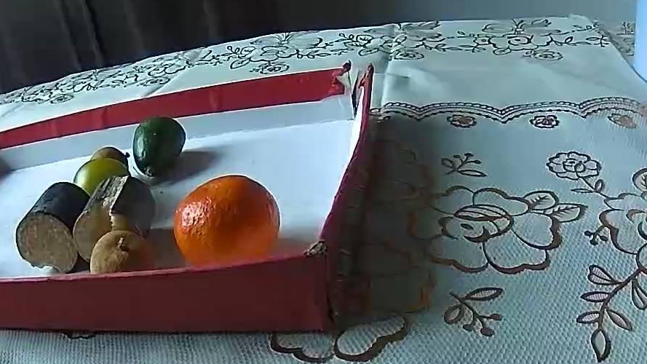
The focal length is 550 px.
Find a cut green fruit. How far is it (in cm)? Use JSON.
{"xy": [158, 138], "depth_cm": 31.0}
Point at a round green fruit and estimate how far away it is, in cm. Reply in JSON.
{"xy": [102, 168], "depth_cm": 27.8}
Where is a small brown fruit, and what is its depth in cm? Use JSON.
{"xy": [118, 250], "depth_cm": 21.8}
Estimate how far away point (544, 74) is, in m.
0.36
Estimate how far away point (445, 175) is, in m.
0.27
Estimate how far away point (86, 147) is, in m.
0.37
